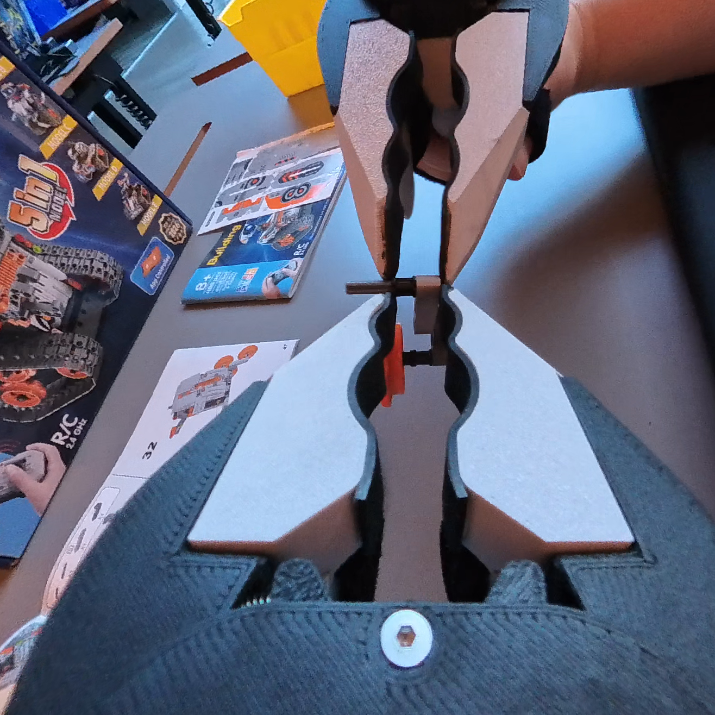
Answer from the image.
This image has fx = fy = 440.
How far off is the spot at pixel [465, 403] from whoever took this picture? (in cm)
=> about 9.9 cm
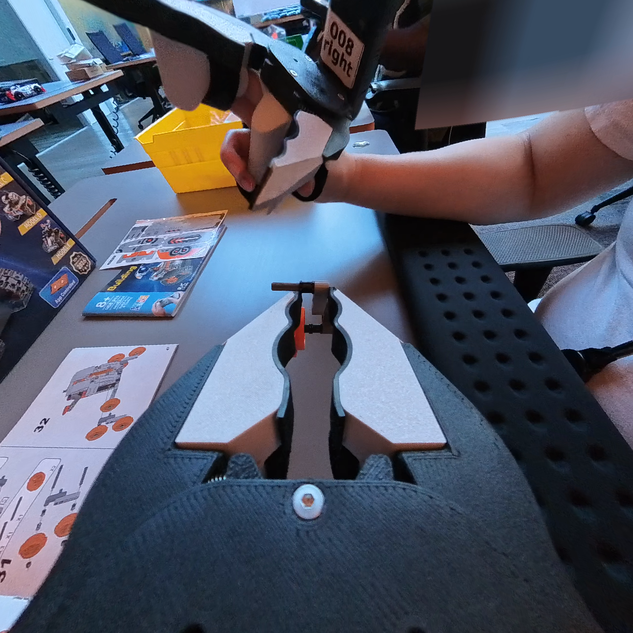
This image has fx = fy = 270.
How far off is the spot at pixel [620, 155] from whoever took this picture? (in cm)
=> about 23.4 cm
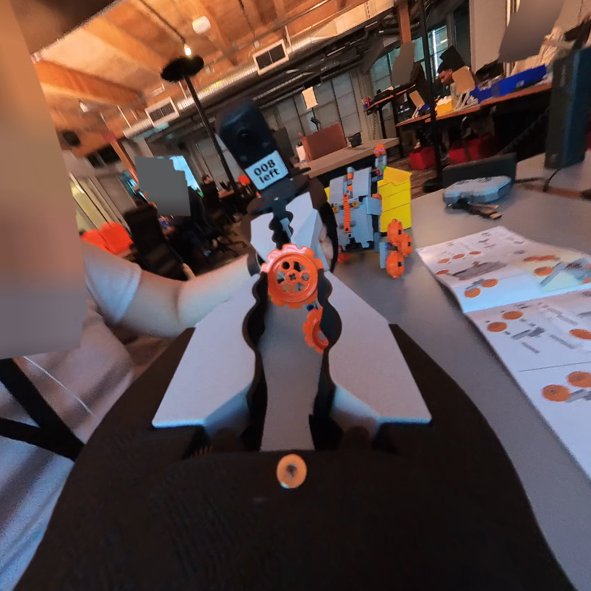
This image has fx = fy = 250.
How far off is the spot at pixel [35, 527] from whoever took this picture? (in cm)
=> about 21.5 cm
